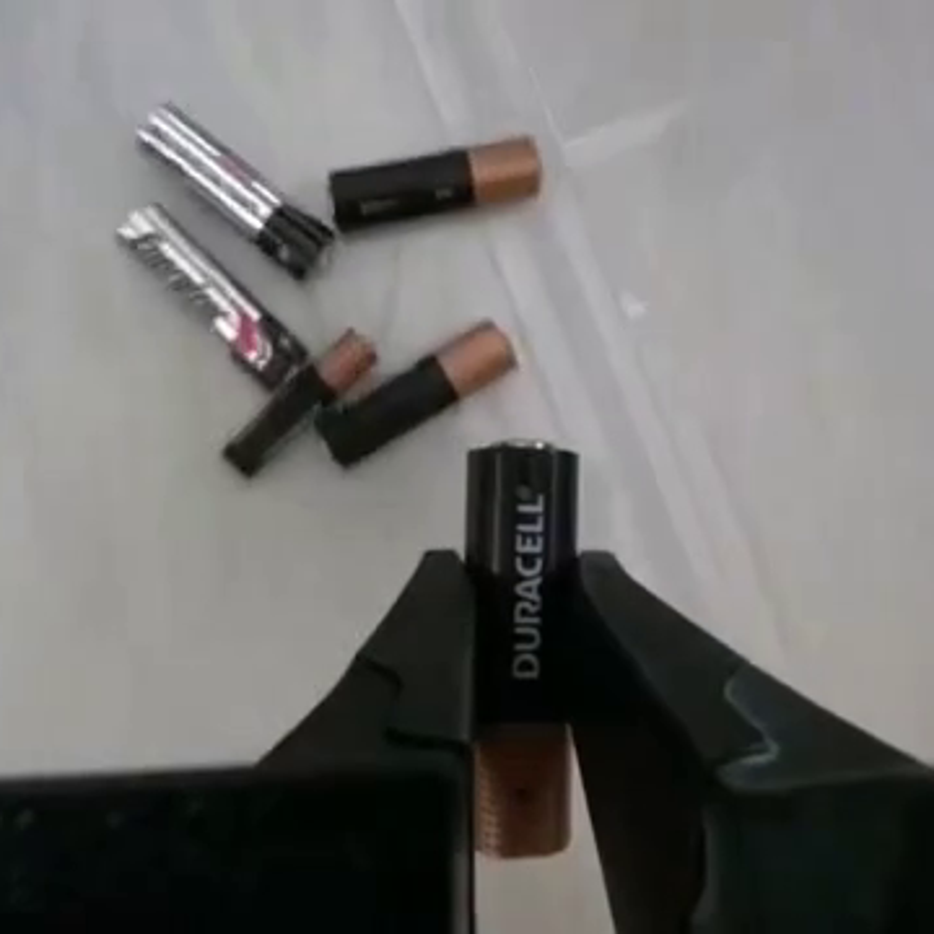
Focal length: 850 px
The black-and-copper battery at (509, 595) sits 16 millimeters from the gripper's fingertips.
